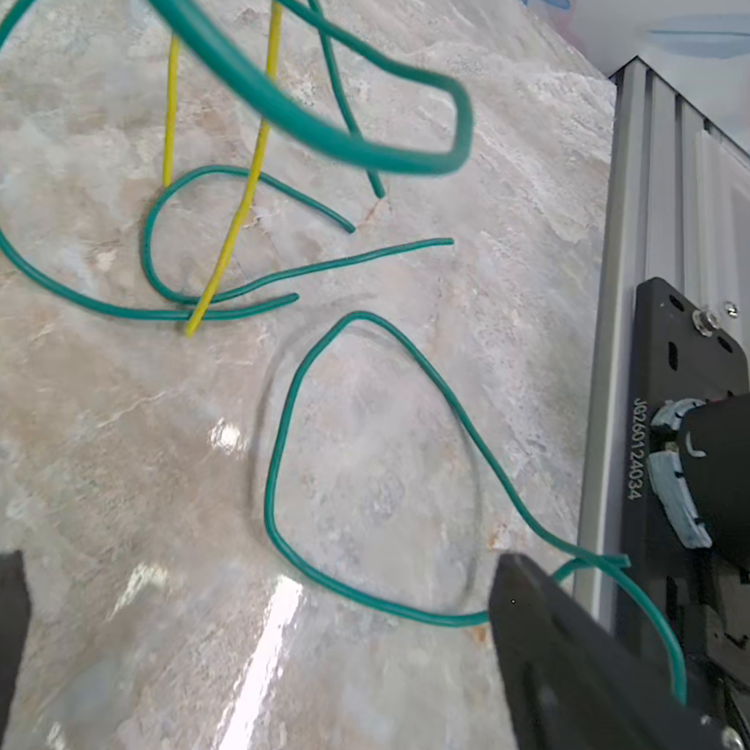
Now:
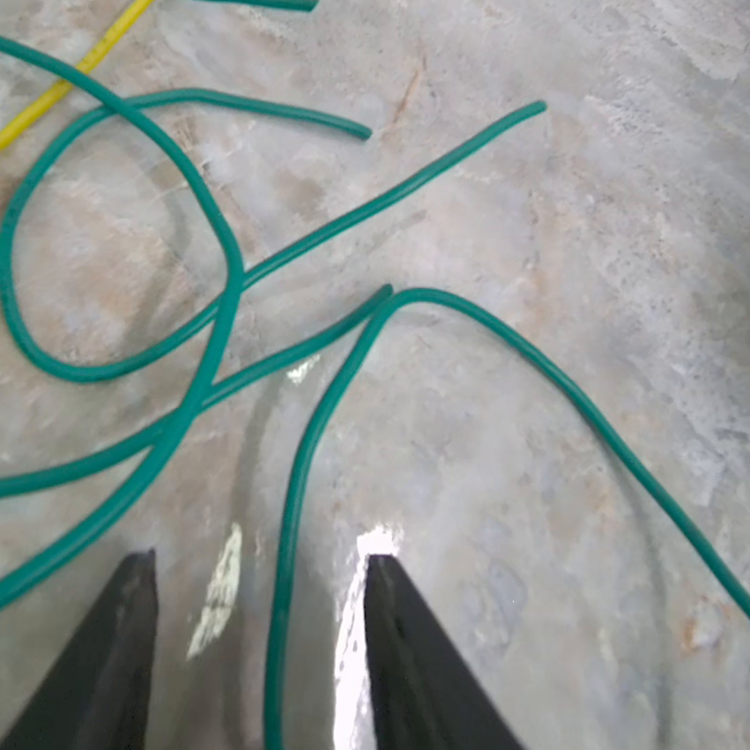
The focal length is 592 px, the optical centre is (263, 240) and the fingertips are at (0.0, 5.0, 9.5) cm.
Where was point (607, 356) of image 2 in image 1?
[470, 381]
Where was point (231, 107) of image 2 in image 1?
[275, 188]
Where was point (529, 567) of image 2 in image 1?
[407, 479]
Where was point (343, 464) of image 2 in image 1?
[314, 397]
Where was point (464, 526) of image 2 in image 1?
[375, 448]
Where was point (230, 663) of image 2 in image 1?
[246, 479]
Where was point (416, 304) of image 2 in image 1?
[366, 322]
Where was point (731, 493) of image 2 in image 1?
[530, 475]
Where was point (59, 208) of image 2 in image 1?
[179, 223]
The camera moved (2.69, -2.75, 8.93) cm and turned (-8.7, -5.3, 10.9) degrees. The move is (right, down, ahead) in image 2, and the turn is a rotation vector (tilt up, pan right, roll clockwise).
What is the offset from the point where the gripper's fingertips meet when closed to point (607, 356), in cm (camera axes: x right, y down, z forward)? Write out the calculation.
In image 1: (470, 381)
Lens distortion: small
Corrected for the turn = (470, 381) rotated by (8.7, 5.3, -10.9) degrees = (544, 245)
Disparity in y = 245 - 356 = -111 px
Pixels from centre = 245 - 240 = 5 px
Depth = (focal length * move down - pixels from centre * move ahead) / disparity = (592 * (-2.75) - 5 * 8.93) / (-111) = (-1628 - 44.65) / (-111) = -1672.65 / (-111) = 15.1 cm
Right of the camera = (x - centre x) * depth / focal length = (607 - 263) * 15.1 / 592 = 8.8 cm
Down from the camera = (y - centre y) * depth / focal length = (356 - 240) * 15.1 / 592 = 3.0 cm
From the fingertips = (right, down, depth) - fingertips = (8.8, 3.0, 15.1) - (0.0, 5.0, 9.5) = (8.8, -2.0, 5.6) cm
Is that point where the fingertips would close? no
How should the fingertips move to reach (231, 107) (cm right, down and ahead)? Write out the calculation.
In image 1: (275, 188)
Lens distortion: small
Corrected for the turn = (275, 188) rotated by (8.7, 5.3, -10.9) degrees = (312, 89)
Disparity in x = 312 - 231 = 81 px
Pixels from centre = 312 - 263 = 49 px
Depth = (focal length * move right - pixels from centre * move ahead) / disparity = (592 * 2.69 - 49 * 8.93) / 81 = (1592.48 - 437.57) / 81 = 1154.91 / 81 = 14.3 cm
Right of the camera: about -0.8 cm
Down from the camera: about -3.0 cm
From the fingertips = (right, down, depth) - fingertips = (-0.8, -3.0, 14.3) - (0.0, 5.0, 9.5) = (-0.8, -8.0, 4.8) cm
Is that point where the fingertips would close? no
